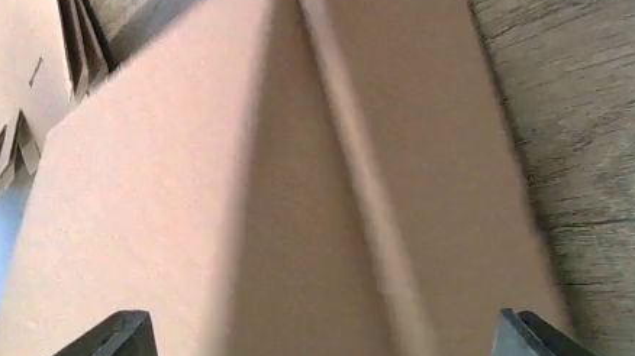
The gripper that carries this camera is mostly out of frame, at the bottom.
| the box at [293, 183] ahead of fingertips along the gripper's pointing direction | 42 mm. |
